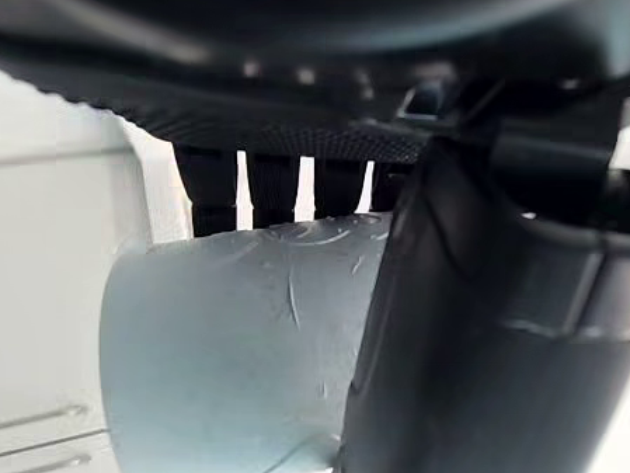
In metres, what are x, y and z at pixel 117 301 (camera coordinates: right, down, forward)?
(-0.048, 0.016, 0.106)

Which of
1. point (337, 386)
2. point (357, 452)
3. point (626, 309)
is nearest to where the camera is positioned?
point (626, 309)

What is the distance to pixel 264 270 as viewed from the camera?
106 millimetres

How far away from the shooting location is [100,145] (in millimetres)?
712

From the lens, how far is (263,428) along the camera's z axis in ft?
0.31

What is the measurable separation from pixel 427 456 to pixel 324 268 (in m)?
0.05

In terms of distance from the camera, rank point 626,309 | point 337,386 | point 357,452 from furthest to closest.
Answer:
point 337,386
point 357,452
point 626,309

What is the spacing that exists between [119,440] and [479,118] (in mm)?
101

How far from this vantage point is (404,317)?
60mm

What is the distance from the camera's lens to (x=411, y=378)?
5.9 centimetres

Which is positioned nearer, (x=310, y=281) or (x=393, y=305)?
(x=393, y=305)

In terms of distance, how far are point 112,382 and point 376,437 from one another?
65mm

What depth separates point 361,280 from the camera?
10.3cm

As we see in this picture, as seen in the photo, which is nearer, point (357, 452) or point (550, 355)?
point (550, 355)

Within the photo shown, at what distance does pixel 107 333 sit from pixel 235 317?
0.03 metres

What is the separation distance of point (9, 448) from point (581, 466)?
0.74 metres

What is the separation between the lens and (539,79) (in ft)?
0.17

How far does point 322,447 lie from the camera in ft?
0.30

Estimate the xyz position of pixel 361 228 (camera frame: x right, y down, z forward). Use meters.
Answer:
(0.012, -0.002, 0.112)

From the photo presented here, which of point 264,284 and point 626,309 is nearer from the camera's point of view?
point 626,309

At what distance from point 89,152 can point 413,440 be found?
0.80 meters

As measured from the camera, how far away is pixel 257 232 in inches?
4.54

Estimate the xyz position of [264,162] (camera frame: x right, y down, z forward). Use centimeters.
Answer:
(-1.3, -1.9, 11.3)
